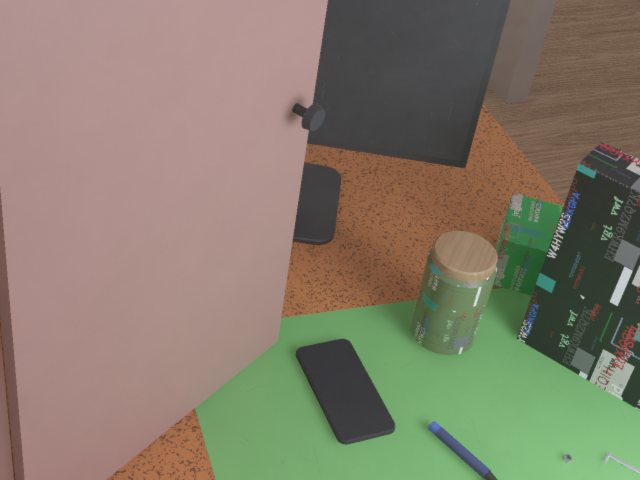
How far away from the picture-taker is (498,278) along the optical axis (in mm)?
1443

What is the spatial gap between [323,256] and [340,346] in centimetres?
17.2

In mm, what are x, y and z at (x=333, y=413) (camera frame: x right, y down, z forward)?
(15, 197, 1243)

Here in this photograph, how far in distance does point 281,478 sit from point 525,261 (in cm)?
45.1

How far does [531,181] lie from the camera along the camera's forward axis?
164.2cm

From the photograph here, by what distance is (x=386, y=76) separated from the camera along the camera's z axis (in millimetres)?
1381

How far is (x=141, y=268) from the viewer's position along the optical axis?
992 millimetres

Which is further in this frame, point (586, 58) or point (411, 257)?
point (586, 58)

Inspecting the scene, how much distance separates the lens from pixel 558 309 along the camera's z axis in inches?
51.84

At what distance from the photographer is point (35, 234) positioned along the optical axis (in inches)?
33.23

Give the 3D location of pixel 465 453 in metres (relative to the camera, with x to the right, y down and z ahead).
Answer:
(0.162, 0.238, 1.219)

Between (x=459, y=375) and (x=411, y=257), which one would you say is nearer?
(x=459, y=375)

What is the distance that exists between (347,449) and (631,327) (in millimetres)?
358

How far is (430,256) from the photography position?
129.2 centimetres

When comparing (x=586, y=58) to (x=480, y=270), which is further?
(x=586, y=58)

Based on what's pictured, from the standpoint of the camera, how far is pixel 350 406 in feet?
4.113

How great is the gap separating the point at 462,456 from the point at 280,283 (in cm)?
28.2
